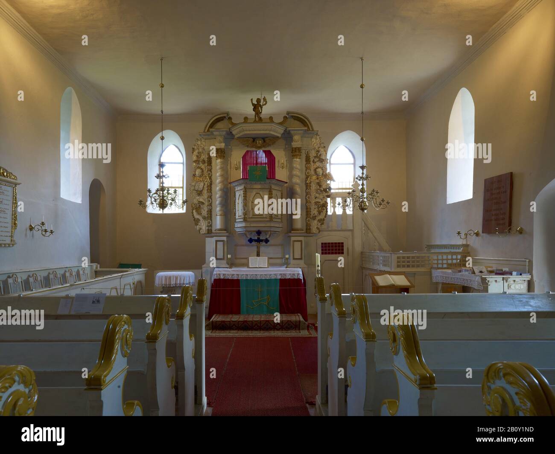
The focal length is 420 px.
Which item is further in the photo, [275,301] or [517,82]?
[275,301]

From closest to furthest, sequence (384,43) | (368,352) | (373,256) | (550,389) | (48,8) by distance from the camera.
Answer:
(550,389) → (368,352) → (48,8) → (384,43) → (373,256)

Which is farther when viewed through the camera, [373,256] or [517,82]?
[373,256]

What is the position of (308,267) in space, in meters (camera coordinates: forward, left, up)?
(9.80, -0.72, -0.94)

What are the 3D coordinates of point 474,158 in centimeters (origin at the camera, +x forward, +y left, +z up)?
(850, -398, 137)

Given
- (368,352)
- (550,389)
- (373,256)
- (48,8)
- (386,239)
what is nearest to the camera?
(550,389)

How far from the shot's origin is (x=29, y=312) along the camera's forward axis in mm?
3738

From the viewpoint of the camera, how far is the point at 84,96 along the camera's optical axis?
398 inches

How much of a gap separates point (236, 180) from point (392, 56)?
13.9ft

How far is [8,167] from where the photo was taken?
6.84 meters

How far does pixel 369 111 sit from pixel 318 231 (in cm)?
458

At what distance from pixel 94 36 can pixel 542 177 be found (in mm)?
8105

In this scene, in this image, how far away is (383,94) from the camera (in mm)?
11086

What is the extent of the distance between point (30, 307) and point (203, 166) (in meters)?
6.60

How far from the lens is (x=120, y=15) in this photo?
7180mm

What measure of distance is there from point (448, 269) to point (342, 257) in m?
3.24

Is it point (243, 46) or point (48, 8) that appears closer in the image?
point (48, 8)

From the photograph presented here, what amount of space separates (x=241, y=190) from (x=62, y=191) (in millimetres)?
3772

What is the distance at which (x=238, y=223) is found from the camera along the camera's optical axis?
934 cm

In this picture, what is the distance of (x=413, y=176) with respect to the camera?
12062 millimetres

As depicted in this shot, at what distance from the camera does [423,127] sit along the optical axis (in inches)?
444

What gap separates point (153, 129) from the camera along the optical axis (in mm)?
12445

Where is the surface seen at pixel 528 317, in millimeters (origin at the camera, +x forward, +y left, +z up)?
(3539, -2109, -762)
